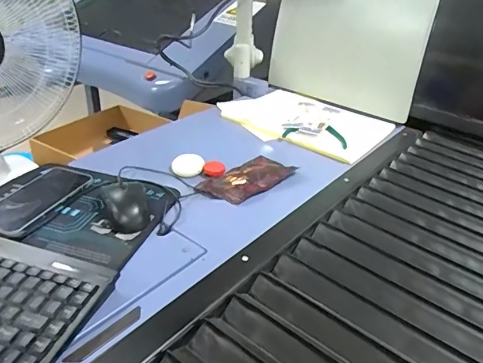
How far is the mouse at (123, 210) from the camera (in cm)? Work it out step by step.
Opposite edges: (126, 182), (126, 234)
True size: about 7.2 cm
Size in the image = 234 - 182 = 52 px
Focal length: about 420 px
Distance = focal length * true size / size in the image = 420 * 7.2 / 52 = 58.2 cm
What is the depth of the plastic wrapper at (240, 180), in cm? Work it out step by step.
Opposite edges: (195, 189), (297, 167)
True size: about 17.5 cm
Size in the image = sqrt((297 - 195)^2 + (189 - 167)^2) = 104 px
Distance = focal length * true size / size in the image = 420 * 17.5 / 104 = 70.7 cm
